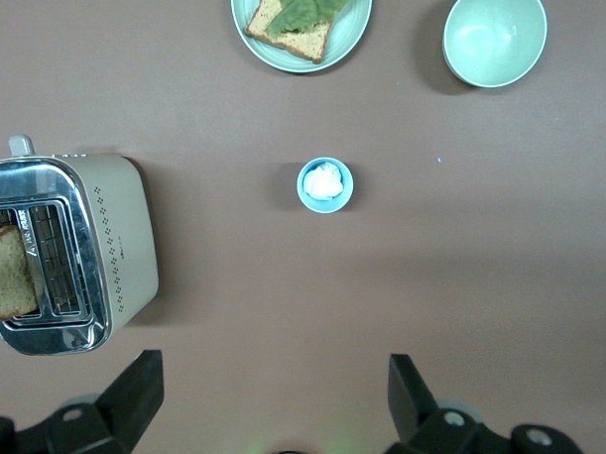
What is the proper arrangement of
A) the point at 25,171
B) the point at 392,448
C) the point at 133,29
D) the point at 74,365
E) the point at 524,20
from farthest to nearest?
the point at 74,365
the point at 133,29
the point at 524,20
the point at 25,171
the point at 392,448

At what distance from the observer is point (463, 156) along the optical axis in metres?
0.595

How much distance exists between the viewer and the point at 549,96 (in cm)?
57.5

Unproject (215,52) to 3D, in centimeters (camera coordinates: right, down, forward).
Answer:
(-13.2, -26.4, 57.7)

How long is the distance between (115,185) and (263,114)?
23.8 centimetres

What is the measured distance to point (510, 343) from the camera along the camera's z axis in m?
0.652

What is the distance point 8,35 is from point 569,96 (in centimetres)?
85.2

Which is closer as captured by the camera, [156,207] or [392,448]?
[392,448]

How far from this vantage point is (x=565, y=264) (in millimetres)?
623

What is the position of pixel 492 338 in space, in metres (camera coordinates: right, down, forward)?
(0.322, 0.190, 0.651)

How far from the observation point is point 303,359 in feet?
2.196

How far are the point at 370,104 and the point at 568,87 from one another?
0.295 metres

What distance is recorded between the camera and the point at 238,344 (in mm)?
668

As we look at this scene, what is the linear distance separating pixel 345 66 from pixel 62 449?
582 mm

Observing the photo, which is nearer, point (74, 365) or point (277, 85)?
point (277, 85)

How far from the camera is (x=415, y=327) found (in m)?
0.652

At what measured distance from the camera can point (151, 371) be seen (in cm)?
13.8

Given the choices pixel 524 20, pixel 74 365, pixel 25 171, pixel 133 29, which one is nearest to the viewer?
pixel 25 171

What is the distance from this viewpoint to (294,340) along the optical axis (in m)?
0.663

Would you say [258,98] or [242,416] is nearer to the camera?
[258,98]

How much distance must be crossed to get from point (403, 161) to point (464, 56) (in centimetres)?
17.1

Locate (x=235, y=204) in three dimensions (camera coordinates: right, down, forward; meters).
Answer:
(-0.109, -0.036, 0.621)

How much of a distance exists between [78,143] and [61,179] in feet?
0.662
